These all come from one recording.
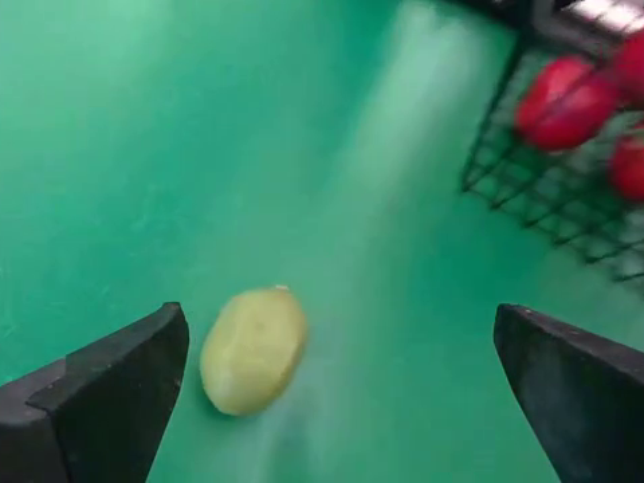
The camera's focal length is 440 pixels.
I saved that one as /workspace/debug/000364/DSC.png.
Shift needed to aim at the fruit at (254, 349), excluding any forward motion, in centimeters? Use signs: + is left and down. 3.1, 4.5
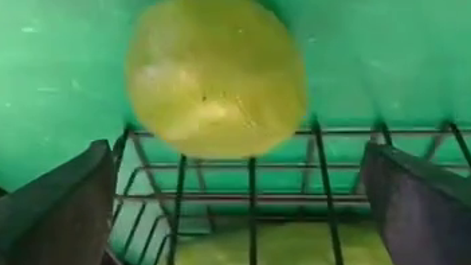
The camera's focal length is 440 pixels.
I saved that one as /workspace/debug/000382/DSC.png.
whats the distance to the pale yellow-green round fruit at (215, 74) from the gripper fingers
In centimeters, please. 2.3
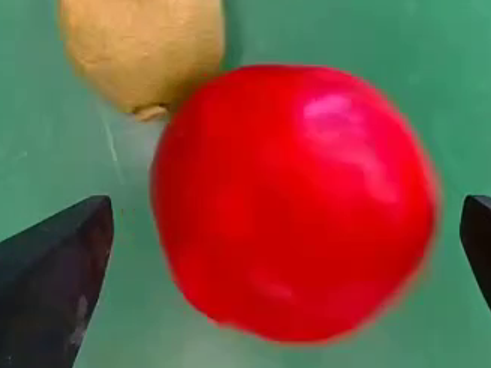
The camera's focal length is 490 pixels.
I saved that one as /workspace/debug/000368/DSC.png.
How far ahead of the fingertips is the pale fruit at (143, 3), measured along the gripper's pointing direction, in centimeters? 2.9
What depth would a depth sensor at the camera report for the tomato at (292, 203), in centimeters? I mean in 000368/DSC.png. 10.1
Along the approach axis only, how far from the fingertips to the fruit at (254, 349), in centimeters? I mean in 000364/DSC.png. 5.6
